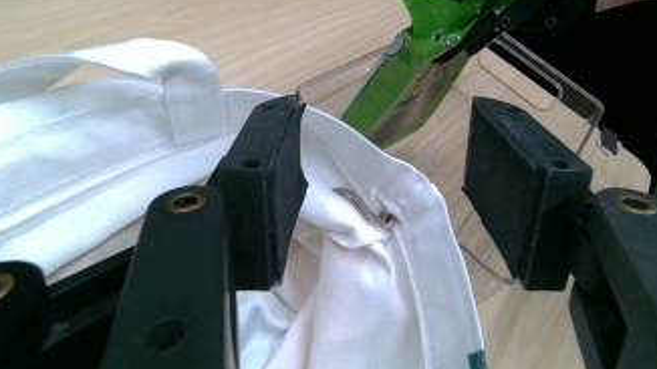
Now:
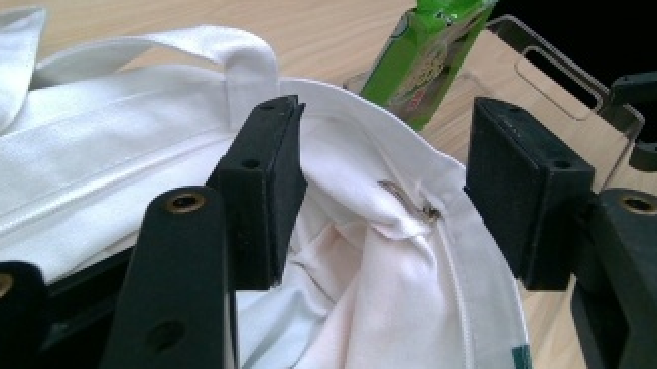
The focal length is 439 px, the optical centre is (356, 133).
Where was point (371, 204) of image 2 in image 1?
[325, 213]
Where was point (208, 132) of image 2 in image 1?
[151, 148]
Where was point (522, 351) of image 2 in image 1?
[478, 357]
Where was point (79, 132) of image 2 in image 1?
[5, 158]
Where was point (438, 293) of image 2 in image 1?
[397, 300]
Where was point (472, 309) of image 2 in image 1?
[430, 315]
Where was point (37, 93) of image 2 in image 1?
out of view
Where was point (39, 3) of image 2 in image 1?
out of view
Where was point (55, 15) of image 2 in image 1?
out of view
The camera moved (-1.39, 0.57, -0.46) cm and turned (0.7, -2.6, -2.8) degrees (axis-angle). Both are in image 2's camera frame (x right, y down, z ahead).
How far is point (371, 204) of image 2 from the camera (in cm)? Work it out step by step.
In image 1: (325, 213)
Lens distortion: small
Corrected for the turn = (325, 213) rotated by (-0.7, 2.6, 2.8) degrees = (341, 217)
Parallax in x = 341 - 371 = -30 px
Pixels from centre = 341 - 356 = -15 px
Depth = (focal length × move right - pixels from centre × move ahead) / parallax = (439 × (-1.39) - (-15) × (-0.46)) / (-30) = (-610.21 - 6.9) / (-30) = -617.11 / (-30) = 20.6 cm
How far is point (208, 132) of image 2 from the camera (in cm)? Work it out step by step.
In image 1: (151, 148)
Lens distortion: small
Corrected for the turn = (151, 148) rotated by (-0.7, 2.6, 2.8) degrees = (174, 144)
Parallax in x = 174 - 208 = -34 px
Pixels from centre = 174 - 356 = -182 px
Depth = (focal length × move right - pixels from centre × move ahead) / parallax = (439 × (-1.39) - (-182) × (-0.46)) / (-34) = (-610.21 - 83.72) / (-34) = -693.93 / (-34) = 20.4 cm
